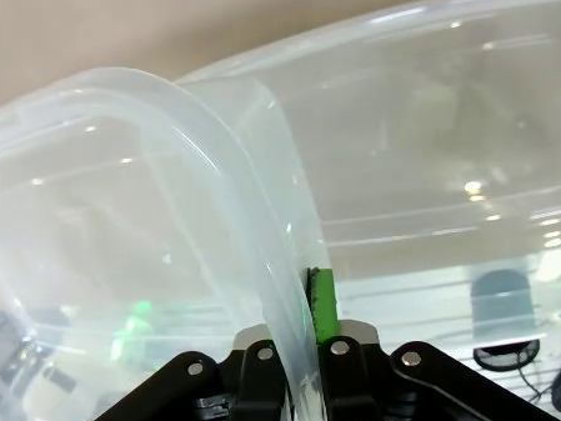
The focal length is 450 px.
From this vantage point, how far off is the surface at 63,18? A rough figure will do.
Estimated at 13 in.
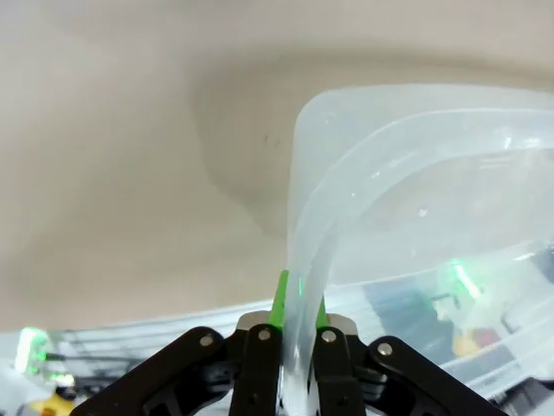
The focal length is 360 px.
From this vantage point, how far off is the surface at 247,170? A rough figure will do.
Estimated at 9 in.
